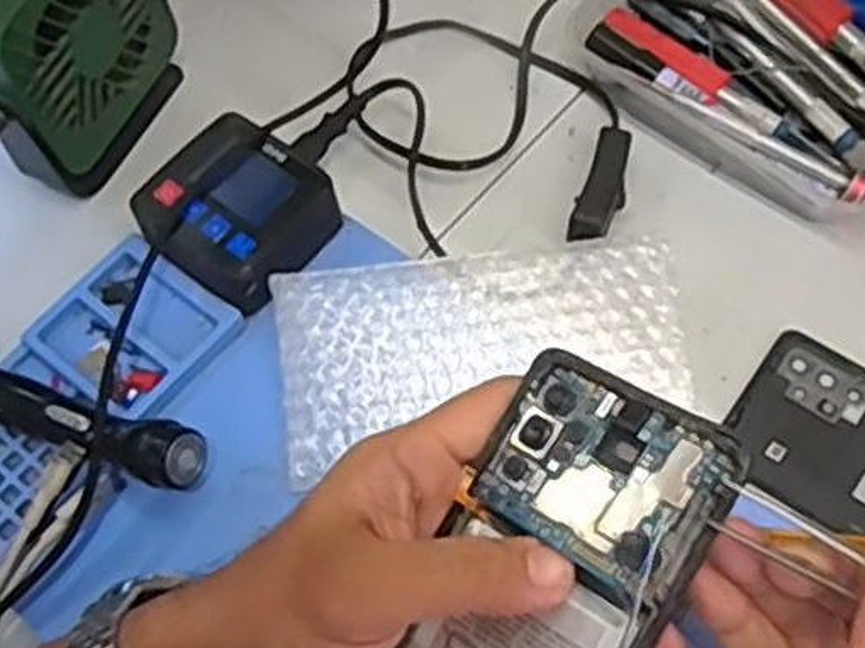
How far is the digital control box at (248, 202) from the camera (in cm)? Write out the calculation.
Edge pixels: (182, 271), (298, 156)
Physical span ≈ 7.4 cm
Span in the image = √((298 - 182)² + (271 - 156)²) = 163 px
Focal length ≈ 1020 px
Depth = focal length · physical span / span in the image = 1020 · 7.4 / 163 = 46.3 cm
